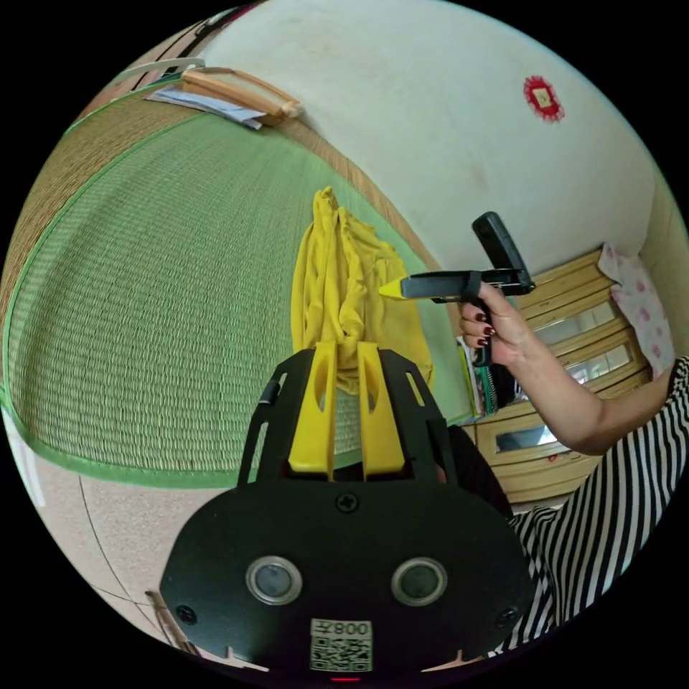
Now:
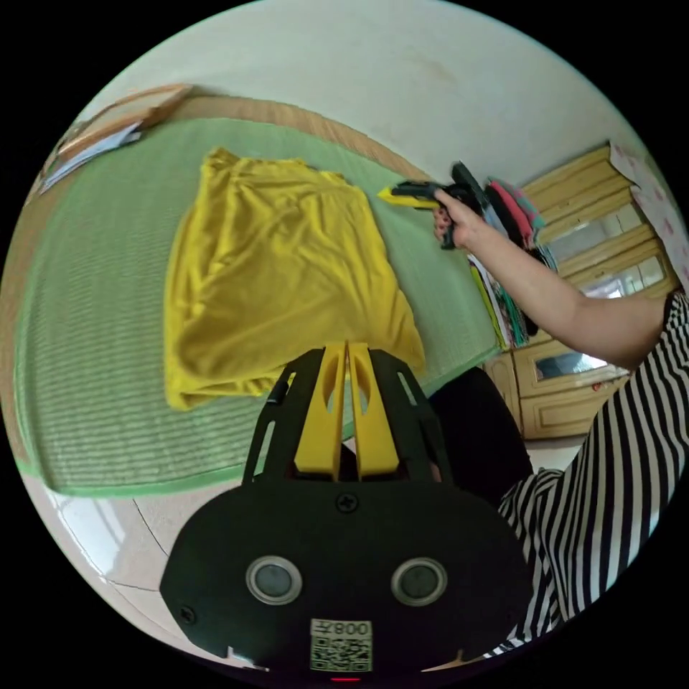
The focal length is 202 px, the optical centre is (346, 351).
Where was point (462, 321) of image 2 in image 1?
[451, 387]
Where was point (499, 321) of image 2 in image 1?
[474, 393]
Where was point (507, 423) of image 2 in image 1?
[483, 469]
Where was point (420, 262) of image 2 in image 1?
[431, 334]
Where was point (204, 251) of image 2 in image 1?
[327, 272]
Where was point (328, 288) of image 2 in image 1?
[393, 337]
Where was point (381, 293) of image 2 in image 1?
[416, 352]
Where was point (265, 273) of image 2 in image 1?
[364, 312]
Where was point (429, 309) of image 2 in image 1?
[435, 372]
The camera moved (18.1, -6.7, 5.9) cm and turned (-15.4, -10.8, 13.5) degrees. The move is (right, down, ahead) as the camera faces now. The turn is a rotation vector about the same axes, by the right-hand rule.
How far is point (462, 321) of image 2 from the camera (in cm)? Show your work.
Same point in image 1: (451, 387)
Lens distortion: too large to triangulate
Depth ≈ 59.6 cm
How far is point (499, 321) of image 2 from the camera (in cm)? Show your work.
Same point in image 1: (474, 393)
Lens distortion: too large to triangulate
Depth ≈ 77.7 cm
